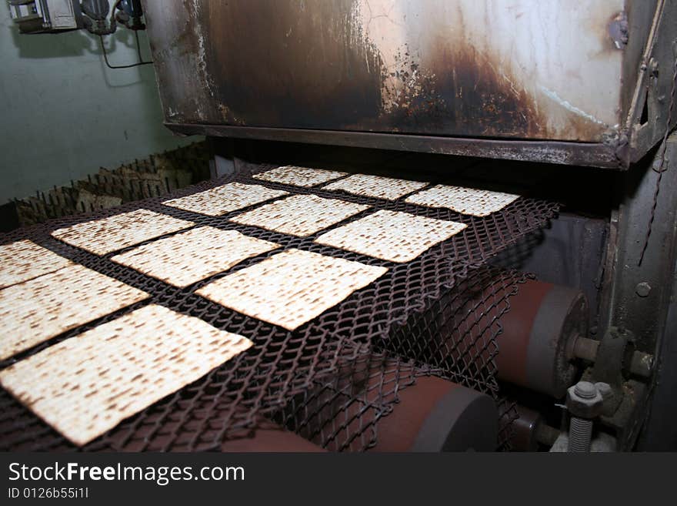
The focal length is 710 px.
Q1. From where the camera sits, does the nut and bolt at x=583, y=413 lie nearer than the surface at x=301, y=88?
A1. yes

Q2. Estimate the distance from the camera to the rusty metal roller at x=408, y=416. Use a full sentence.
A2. The rusty metal roller at x=408, y=416 is at a depth of 81.3 cm.

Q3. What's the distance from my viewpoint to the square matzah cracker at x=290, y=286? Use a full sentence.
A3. The distance from the camera to the square matzah cracker at x=290, y=286 is 86.2 cm.

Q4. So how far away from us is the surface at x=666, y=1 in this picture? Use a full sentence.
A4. Measured from the camera, the surface at x=666, y=1 is 93.3 cm away.

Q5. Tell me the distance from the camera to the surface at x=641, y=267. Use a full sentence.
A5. The distance between the lens and the surface at x=641, y=267 is 109.5 cm.

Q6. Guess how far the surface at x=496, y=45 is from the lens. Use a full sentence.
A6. From the lens, the surface at x=496, y=45 is about 97.6 cm away.

